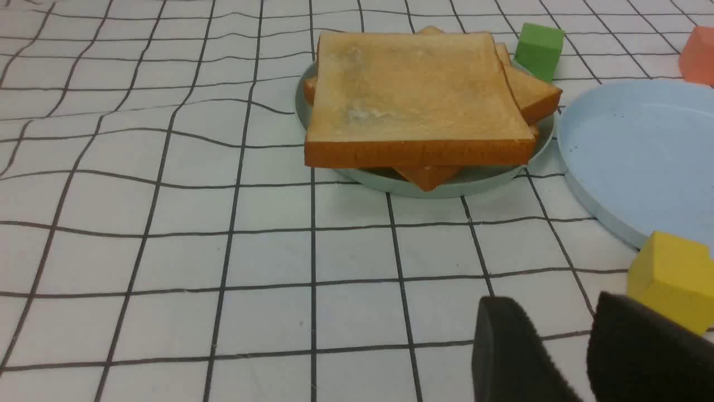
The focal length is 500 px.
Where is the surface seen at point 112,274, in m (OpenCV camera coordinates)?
(-0.134, 0.037, 0.274)

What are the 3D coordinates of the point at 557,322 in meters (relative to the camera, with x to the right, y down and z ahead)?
(0.103, 0.060, 0.264)

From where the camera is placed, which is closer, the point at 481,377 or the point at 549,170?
the point at 481,377

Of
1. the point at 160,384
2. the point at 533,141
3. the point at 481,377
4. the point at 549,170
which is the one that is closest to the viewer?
the point at 481,377

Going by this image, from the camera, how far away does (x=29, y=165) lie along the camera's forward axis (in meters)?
0.323

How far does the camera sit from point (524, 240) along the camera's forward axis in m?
0.302

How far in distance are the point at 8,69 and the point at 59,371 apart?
11.45 inches

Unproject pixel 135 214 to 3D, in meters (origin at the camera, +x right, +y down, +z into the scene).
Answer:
(-0.135, 0.004, 0.304)

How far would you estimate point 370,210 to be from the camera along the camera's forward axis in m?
0.315

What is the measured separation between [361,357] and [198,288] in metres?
0.095

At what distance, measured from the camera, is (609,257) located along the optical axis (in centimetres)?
29.6

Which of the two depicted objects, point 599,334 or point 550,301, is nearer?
point 599,334

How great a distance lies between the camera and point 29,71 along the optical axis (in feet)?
1.334

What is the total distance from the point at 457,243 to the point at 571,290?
6.7 centimetres

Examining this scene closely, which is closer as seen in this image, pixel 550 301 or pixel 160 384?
pixel 160 384

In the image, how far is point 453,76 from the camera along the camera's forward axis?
0.306 m

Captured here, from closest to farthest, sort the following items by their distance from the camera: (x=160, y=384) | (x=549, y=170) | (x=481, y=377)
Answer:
(x=481, y=377) < (x=160, y=384) < (x=549, y=170)

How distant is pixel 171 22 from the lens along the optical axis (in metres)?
0.474

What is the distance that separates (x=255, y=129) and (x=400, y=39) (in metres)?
0.119

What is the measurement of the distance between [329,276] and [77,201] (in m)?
0.161

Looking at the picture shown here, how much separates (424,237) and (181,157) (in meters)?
0.170

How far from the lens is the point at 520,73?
35.0 cm

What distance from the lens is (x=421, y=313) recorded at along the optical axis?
26.5 cm
